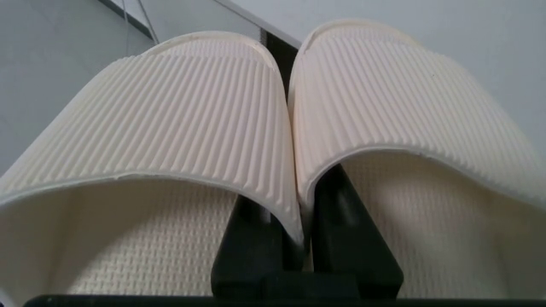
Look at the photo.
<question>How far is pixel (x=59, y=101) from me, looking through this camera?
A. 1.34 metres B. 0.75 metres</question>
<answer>A</answer>
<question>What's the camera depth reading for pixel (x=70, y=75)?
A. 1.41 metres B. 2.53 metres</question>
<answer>A</answer>
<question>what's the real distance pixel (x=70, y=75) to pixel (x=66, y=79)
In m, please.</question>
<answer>0.03 metres.</answer>
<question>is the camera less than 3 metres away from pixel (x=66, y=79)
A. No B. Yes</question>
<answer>B</answer>
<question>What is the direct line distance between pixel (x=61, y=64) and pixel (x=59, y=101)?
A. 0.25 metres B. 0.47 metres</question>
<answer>A</answer>
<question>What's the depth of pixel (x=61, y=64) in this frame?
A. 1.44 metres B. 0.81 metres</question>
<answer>A</answer>
